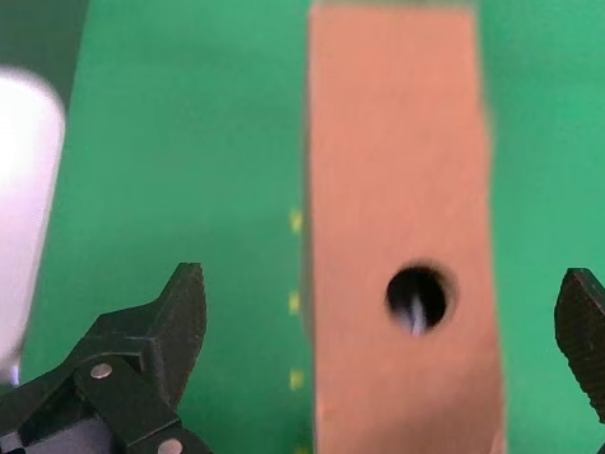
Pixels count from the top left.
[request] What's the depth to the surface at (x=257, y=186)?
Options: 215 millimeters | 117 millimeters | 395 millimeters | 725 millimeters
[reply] 395 millimeters
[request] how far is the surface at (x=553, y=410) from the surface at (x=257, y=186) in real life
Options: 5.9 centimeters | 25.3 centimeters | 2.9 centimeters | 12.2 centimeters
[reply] 25.3 centimeters
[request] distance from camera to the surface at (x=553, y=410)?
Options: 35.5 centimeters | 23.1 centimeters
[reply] 35.5 centimeters
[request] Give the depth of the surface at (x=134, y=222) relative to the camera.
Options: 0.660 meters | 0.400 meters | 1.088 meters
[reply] 0.400 meters
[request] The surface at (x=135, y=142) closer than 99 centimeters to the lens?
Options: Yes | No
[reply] Yes
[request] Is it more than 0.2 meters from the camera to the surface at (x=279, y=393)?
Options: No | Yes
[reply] Yes
